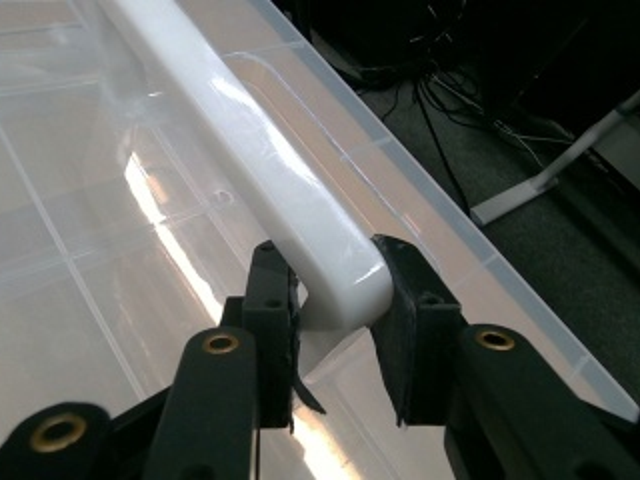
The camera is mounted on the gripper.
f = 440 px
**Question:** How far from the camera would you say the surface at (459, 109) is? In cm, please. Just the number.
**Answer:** 177.2

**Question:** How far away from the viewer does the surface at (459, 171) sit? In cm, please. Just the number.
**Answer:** 156.6

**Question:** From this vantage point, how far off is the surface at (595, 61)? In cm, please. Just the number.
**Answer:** 161.7

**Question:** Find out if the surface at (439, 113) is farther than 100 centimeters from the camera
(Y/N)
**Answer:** Y

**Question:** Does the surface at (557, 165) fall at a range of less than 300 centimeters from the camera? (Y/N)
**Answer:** Y

